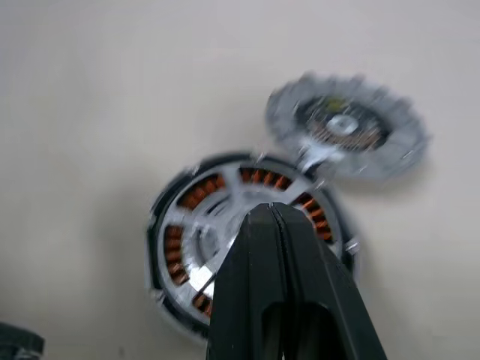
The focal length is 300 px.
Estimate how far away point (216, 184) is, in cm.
15.4
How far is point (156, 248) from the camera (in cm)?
13.2
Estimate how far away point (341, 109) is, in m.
0.19
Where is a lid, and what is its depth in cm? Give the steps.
Pixel: (346, 124)
Opposite edges: (267, 121), (424, 131)
Span in the image = √((424 - 267)² + (131 - 121)²) = 157 px
True span ≈ 9.2 cm
Depth = focal length · true span / span in the image = 300 · 9.2 / 157 = 17.6 cm
